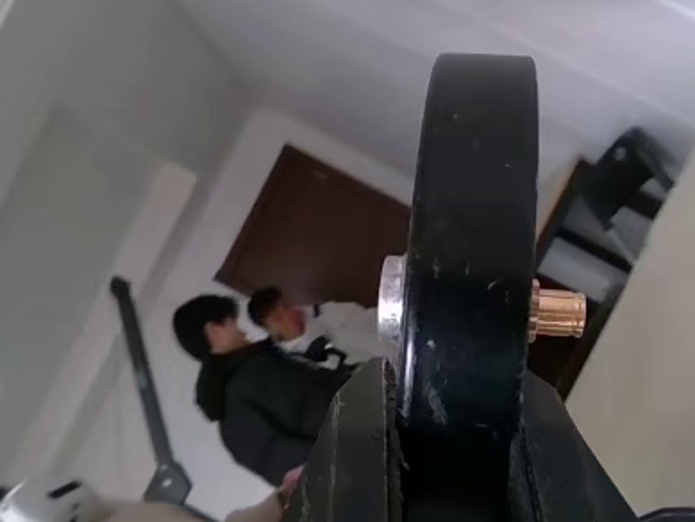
Q1. How far are point (47, 492) and point (454, 58) from each other? In inches, please.
A1. 34.1

Q2. Point (454, 58) vs point (65, 519), which is nearer the lens?
A2. point (454, 58)

Q3. From this vantage point, how far off is point (504, 226)? In inches, please.
A3. 3.1

Q4. Is point (47, 492) nearer the camera than point (454, 222), or is it the reverse?
A4. point (454, 222)

Q5. What's the z-distance of point (438, 517) from the camera? In inches, please.
A5. 3.2

Q6. What is the distance between the camera and point (420, 351)? In inches, please.
A6. 3.1

Q7. Distance, point (504, 226) to point (65, 519)? In inches, please.
A7. 35.0

